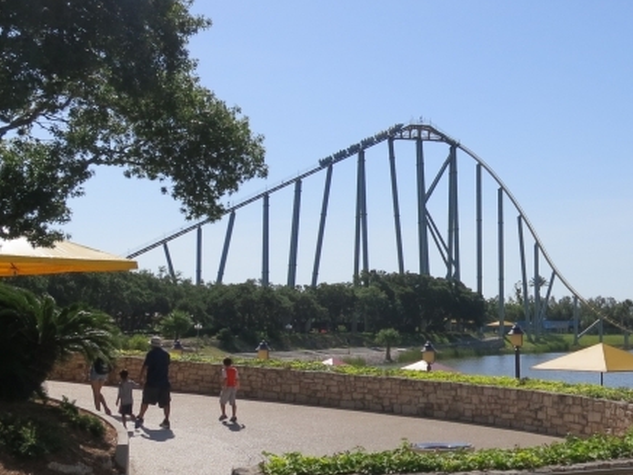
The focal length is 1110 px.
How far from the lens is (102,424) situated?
15.5 meters

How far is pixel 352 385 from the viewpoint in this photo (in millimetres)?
21504

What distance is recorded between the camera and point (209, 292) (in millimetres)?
73961

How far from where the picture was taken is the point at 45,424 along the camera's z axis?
13.9 m

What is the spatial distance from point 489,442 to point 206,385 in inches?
430

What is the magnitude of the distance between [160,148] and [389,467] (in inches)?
295

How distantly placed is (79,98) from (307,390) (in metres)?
10.1

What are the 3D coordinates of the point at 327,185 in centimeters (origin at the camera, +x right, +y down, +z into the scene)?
(83, -352, 7535)

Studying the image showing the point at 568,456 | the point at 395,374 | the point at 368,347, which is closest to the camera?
the point at 568,456

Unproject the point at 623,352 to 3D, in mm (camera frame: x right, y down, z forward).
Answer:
(5515, 2075, 19374)

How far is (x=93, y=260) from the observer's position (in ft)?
62.4

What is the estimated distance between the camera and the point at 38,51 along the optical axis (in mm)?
12621

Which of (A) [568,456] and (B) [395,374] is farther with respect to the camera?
(B) [395,374]

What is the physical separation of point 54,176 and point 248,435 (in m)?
5.41

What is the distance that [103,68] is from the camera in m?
13.6

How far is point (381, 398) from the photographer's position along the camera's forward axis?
2072cm

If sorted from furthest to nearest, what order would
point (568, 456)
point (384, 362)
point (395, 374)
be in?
point (384, 362)
point (395, 374)
point (568, 456)

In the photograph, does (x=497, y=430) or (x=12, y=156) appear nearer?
(x=12, y=156)

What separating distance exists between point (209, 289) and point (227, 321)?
157 inches

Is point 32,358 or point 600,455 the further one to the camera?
point 32,358

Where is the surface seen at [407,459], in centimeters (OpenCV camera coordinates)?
(71, 172, 853)

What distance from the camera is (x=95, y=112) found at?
1492 cm

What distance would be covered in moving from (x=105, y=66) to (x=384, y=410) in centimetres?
960
